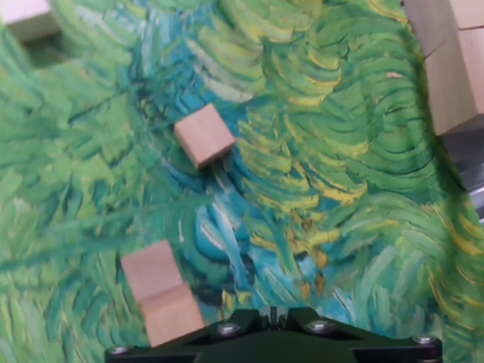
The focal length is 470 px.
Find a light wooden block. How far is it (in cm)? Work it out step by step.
Pixel: (149, 266)
Endpoints: (142, 250), (161, 292)
Size in the image = sqrt((161 - 142)^2 + (292 - 250)^2) = 46 px
Actual size: about 2.9 cm
Depth = focal length * actual size / size in the image = 470 * 2.9 / 46 = 29.6 cm
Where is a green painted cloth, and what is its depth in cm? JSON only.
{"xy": [325, 223], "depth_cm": 35.2}
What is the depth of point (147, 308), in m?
0.29
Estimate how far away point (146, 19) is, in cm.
34.7
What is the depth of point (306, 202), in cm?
35.2
